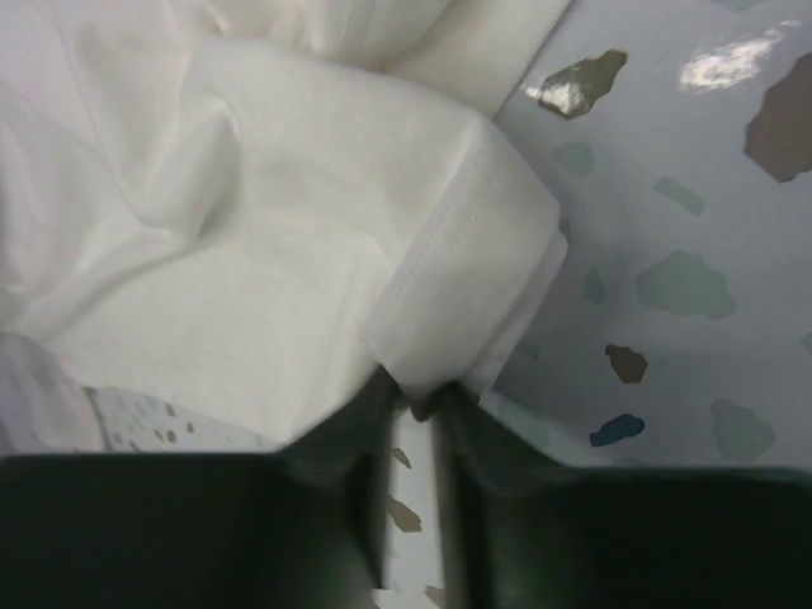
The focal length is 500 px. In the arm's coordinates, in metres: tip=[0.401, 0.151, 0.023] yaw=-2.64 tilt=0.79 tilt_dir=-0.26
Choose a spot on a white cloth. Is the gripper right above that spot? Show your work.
White cloth: at (232, 203)
Where the gripper would land: (433, 358)
Offset right in the image ≈ -0.078 m
Offset up in the image ≈ 0.044 m
Image right, in the arm's axes = (cos(yaw), sin(yaw)) = (cos(-2.64), sin(-2.64)) = (-0.877, -0.481)
Image up, in the arm's axes = (-sin(yaw), cos(yaw)) = (0.481, -0.877)
Move = offset right · image right + offset up · image up = -0.078 · (-0.877, -0.481) + 0.044 · (0.481, -0.877) = (0.090, -0.001) m
Target = tip + move = (0.401, 0.151) + (0.090, -0.001) = (0.491, 0.150) m
Distance to move = √(0.090² + (-0.001)²) = 0.090 m
Lined up (within 0.02 m)? 0.090 ≥ 0.02, so no
